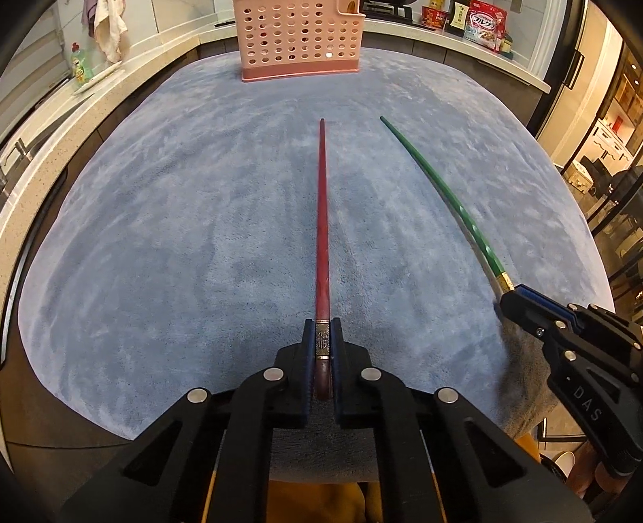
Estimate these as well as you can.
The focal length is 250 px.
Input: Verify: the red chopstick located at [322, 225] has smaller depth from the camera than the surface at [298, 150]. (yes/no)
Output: yes
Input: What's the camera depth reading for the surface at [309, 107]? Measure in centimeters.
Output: 24.0 centimetres
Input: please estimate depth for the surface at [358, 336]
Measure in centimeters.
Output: 12.9 centimetres
